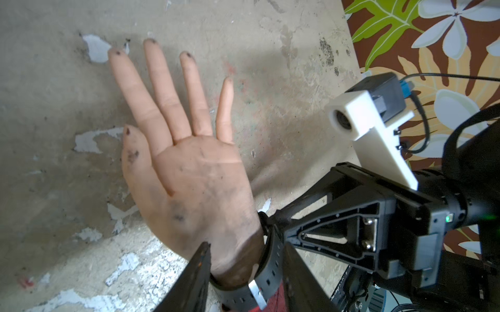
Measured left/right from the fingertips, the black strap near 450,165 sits 18.1 cm right.
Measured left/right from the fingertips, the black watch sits 0.4 cm left.
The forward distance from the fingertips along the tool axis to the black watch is 0.6 cm.
